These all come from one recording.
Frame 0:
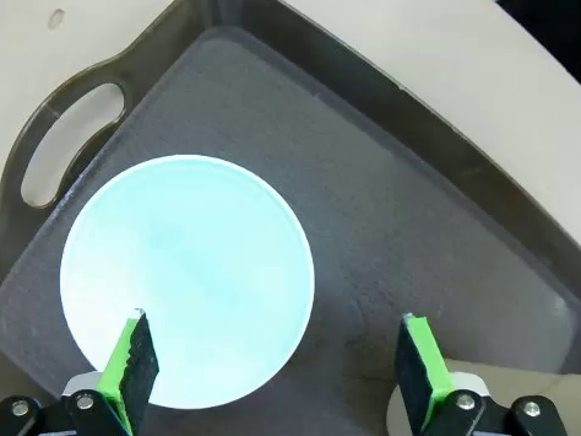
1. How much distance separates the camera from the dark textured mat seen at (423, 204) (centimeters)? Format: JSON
{"estimate_cm": 26.8}
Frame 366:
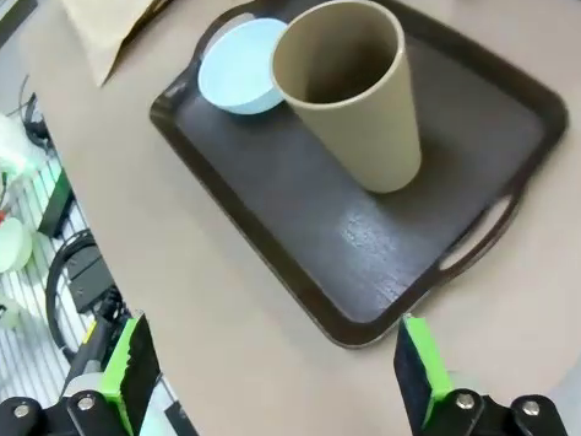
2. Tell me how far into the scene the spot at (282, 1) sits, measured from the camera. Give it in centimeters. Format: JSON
{"estimate_cm": 51.8}
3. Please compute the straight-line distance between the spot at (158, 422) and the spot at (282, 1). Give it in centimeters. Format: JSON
{"estimate_cm": 58.1}
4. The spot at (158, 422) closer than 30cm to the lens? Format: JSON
{"estimate": false}
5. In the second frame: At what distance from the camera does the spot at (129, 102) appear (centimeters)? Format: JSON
{"estimate_cm": 57.6}
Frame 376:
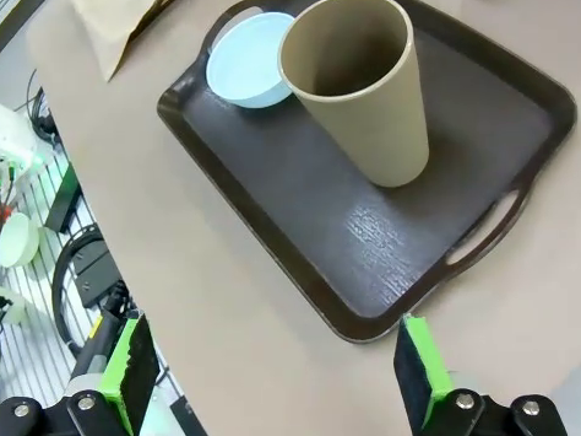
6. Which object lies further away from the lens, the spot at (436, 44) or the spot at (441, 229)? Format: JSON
{"estimate": "spot at (436, 44)"}
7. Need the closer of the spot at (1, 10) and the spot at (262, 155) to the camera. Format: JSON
{"estimate": "spot at (262, 155)"}
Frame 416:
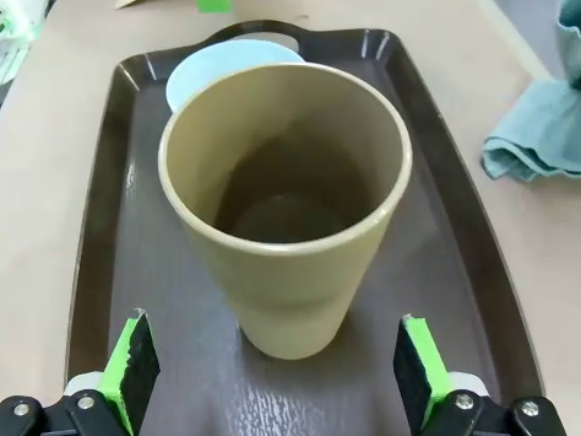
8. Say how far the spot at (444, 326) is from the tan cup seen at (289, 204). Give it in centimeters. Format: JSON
{"estimate_cm": 13.2}
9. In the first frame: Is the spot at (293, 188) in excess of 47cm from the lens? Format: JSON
{"estimate": false}
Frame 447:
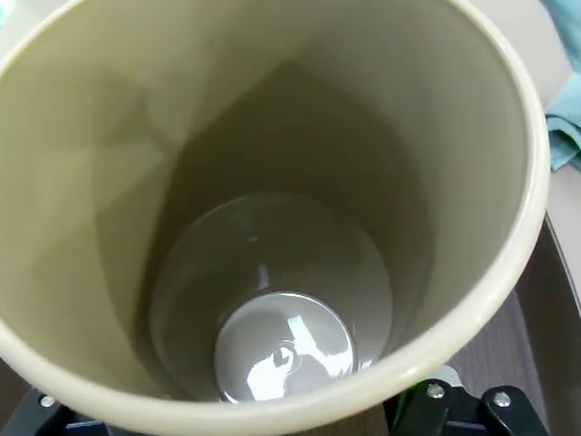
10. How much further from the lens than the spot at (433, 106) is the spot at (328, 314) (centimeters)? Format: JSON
{"estimate_cm": 6.1}
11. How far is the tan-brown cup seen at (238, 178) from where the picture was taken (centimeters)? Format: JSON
{"estimate_cm": 15.1}
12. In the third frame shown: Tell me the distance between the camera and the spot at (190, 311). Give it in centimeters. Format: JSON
{"estimate_cm": 43.2}
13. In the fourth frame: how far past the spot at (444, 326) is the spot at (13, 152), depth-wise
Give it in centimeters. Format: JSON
{"estimate_cm": 10.2}
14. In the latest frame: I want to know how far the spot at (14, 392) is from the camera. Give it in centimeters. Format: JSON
{"estimate_cm": 18.6}
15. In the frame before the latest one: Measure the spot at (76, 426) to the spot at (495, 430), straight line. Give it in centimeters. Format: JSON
{"estimate_cm": 9.3}
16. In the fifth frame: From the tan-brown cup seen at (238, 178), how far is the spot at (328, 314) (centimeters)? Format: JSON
{"estimate_cm": 6.0}
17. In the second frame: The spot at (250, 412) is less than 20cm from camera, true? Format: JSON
{"estimate": false}
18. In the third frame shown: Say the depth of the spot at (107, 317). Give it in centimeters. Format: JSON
{"estimate_cm": 60.5}
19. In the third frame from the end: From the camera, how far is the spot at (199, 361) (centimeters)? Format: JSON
{"estimate_cm": 41.0}
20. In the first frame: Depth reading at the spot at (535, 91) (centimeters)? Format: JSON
{"estimate_cm": 30.4}
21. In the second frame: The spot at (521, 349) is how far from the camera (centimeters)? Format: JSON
{"estimate_cm": 30.1}
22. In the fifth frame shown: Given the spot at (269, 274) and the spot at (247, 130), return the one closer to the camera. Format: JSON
{"estimate": "spot at (247, 130)"}
